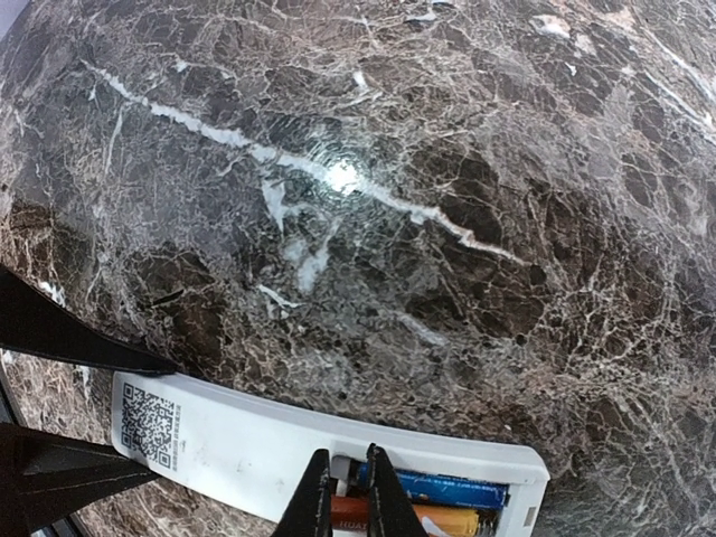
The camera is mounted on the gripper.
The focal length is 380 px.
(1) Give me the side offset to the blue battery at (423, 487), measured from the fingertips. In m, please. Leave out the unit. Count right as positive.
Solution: 0.020
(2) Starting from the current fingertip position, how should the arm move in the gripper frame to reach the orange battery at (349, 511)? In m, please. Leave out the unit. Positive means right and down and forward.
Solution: [0.000, 0.010, -0.010]
